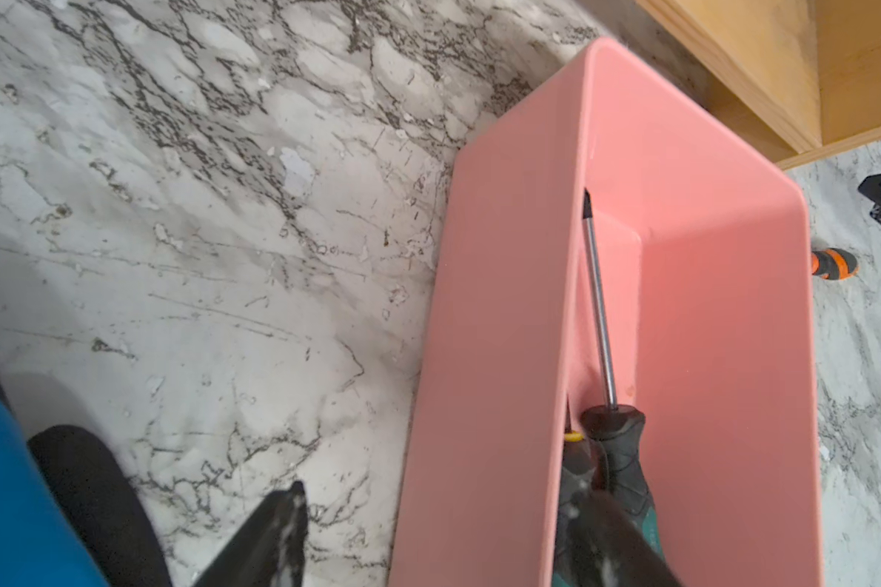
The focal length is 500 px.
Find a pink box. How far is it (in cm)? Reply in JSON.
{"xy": [703, 226], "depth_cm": 25.6}
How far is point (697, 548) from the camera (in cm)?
22.4
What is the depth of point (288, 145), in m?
0.188
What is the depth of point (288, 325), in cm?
17.9
